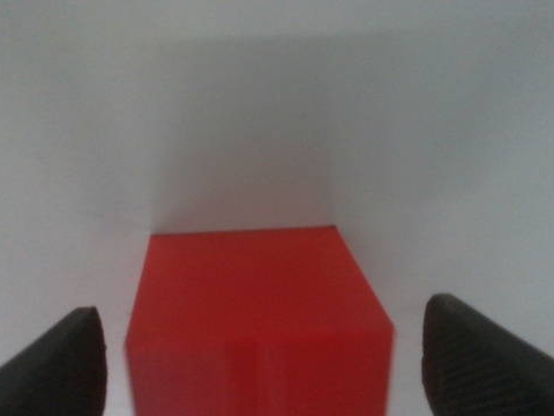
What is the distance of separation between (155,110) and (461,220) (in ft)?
0.296

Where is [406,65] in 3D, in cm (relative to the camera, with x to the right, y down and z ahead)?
(3.3, -3.6, 13.4)

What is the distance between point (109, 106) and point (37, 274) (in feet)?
0.167

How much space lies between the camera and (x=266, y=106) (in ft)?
0.435

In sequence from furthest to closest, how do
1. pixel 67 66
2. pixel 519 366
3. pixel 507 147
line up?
pixel 507 147 > pixel 67 66 > pixel 519 366

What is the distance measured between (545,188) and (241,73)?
92 millimetres

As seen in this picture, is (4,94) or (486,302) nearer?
(4,94)

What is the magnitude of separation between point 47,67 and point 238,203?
57 mm

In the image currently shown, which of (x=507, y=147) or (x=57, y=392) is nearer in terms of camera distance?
(x=57, y=392)

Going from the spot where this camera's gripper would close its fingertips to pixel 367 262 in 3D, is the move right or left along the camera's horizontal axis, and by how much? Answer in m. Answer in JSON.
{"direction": "right", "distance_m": 0.027}

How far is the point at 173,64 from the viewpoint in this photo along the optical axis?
4.95 inches

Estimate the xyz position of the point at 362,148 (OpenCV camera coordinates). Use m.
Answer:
(0.023, -0.016, 0.140)

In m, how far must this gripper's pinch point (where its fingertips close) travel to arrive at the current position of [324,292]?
0.015

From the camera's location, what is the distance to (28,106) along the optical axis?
0.410ft

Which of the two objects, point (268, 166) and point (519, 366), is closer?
point (519, 366)

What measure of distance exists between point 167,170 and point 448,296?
0.074m

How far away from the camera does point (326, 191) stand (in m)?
0.143

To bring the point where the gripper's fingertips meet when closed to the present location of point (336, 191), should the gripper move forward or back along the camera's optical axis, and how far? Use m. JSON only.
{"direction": "forward", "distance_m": 0.025}

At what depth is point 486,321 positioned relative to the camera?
103 millimetres

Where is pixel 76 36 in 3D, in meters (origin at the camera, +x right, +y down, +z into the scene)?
(-0.047, -0.040, 0.121)

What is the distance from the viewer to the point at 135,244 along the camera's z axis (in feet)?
0.462

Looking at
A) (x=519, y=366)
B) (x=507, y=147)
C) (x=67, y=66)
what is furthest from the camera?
(x=507, y=147)

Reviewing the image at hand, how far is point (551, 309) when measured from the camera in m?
0.167

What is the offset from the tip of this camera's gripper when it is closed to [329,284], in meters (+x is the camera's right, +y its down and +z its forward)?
(0.013, -0.011, 0.006)

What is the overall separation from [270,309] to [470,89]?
7.8 centimetres

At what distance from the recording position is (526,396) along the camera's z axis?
8.0cm

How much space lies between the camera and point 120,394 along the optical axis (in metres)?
0.157
